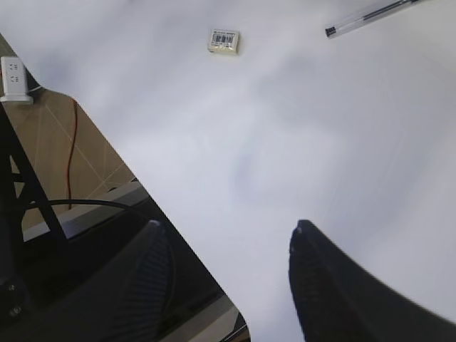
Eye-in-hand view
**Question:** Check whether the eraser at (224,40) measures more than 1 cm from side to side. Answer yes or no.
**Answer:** Yes

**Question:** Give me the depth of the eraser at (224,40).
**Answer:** I'd estimate 37.7 cm.

